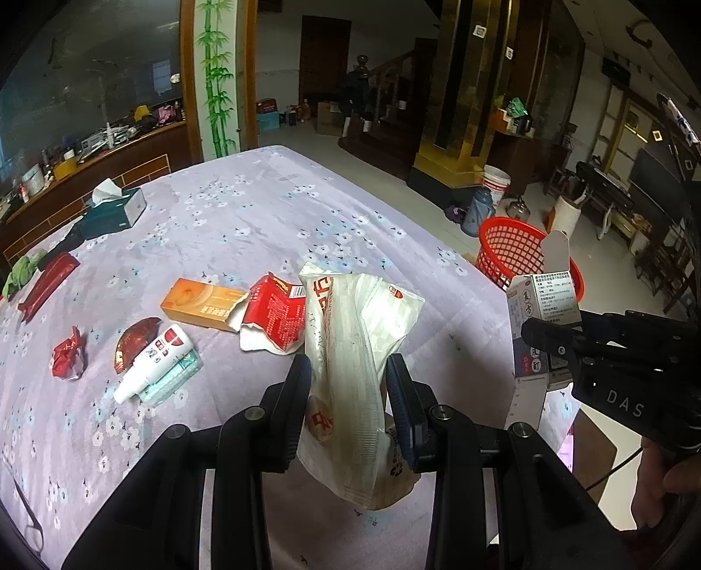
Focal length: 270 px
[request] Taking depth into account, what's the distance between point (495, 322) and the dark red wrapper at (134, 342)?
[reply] 38.4 cm
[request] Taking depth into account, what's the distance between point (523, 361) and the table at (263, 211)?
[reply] 42.3 cm
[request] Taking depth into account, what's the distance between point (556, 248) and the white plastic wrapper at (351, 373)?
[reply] 18.3 cm
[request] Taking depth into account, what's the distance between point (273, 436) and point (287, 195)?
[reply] 46.6 cm
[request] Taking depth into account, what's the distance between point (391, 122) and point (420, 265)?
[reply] 316.2 cm
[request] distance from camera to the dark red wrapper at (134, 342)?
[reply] 19.1 cm
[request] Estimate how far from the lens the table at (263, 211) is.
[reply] 42.7 cm
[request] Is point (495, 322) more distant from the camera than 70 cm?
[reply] No
